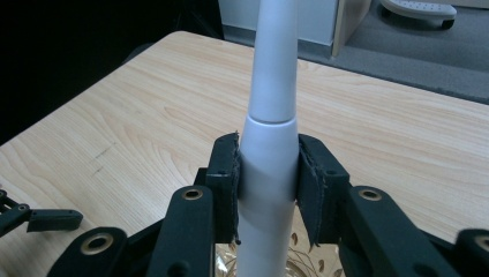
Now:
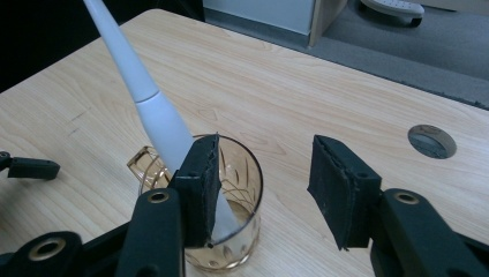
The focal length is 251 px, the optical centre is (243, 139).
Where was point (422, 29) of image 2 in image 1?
[455, 31]
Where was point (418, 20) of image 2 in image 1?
[450, 21]
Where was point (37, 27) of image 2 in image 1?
[66, 54]
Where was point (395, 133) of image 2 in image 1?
[477, 165]
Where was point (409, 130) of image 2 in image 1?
out of view
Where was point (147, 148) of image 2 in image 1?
hidden
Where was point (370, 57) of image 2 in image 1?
[399, 64]
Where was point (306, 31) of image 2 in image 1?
[328, 42]
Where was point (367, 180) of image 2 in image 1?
on the gripper
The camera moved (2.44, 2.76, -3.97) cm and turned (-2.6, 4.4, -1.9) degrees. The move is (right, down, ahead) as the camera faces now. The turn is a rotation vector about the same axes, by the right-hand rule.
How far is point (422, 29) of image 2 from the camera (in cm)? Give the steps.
In image 1: (455, 31)
Lens distortion: small
Without the rotation = (455, 31) rotated by (2.6, -4.4, 1.9) degrees = (431, 31)
Disparity in x = 431 - 422 = 9 px, too small to triangulate
Depth ≈ 145.9 cm
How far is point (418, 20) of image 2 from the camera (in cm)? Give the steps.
In image 1: (450, 21)
Lens distortion: small
Without the rotation = (450, 21) rotated by (2.6, -4.4, 1.9) degrees = (427, 21)
Disparity in x = 427 - 418 = 9 px, too small to triangulate
Depth ≈ 146.3 cm
